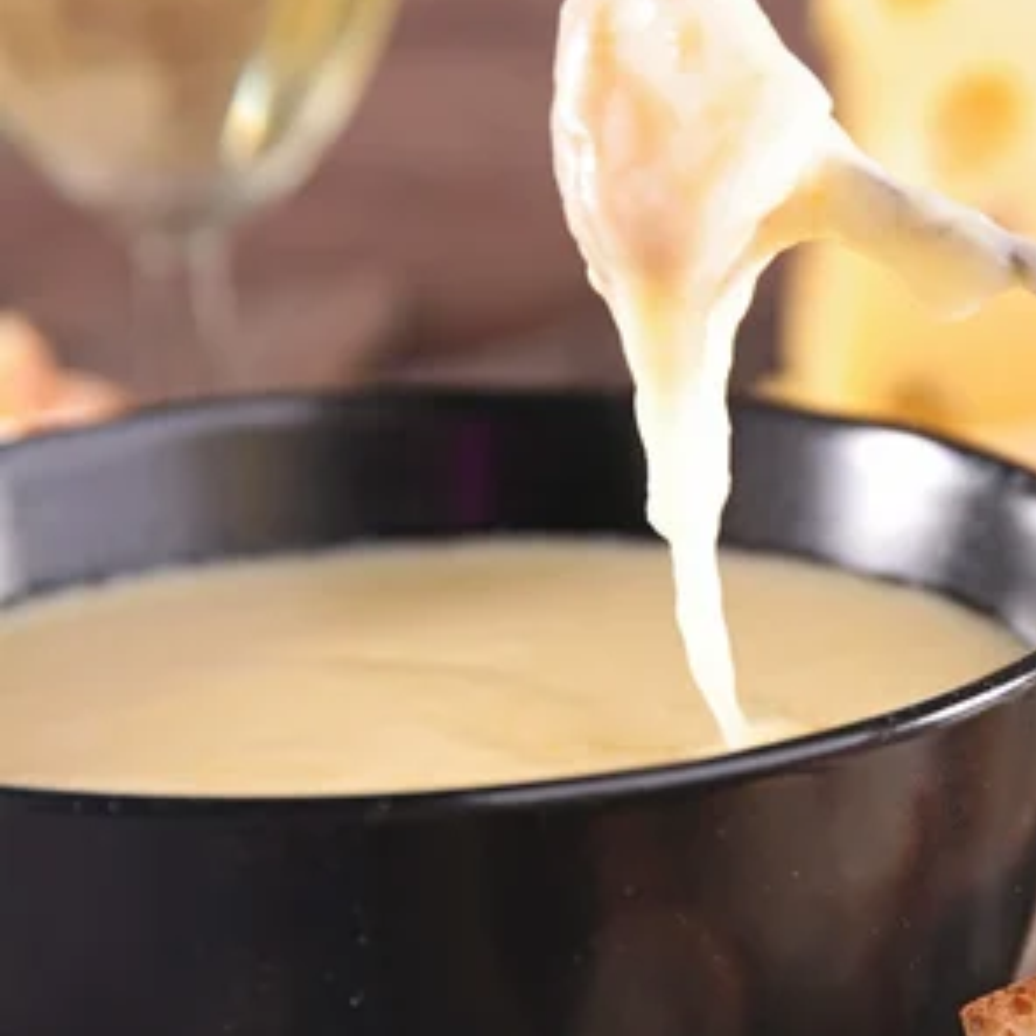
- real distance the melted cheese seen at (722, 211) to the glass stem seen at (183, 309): 16 inches
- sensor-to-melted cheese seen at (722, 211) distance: 18 inches
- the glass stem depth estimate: 34 inches
